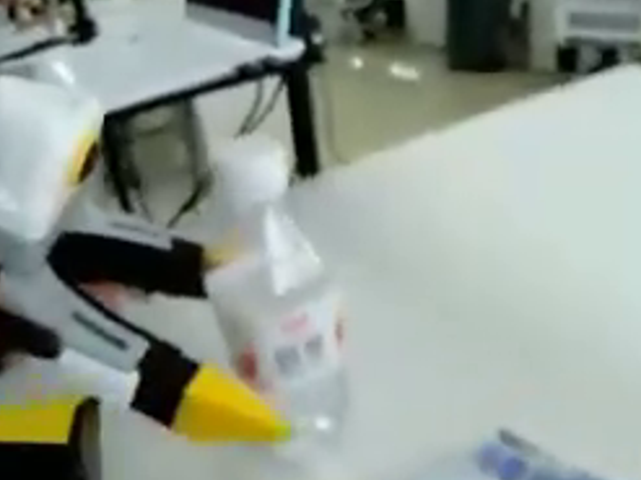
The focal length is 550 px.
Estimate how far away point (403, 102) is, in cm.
326.7
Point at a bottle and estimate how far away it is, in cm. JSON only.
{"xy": [276, 297], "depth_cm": 22.7}
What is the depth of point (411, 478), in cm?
25.6
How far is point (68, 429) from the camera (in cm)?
8.1
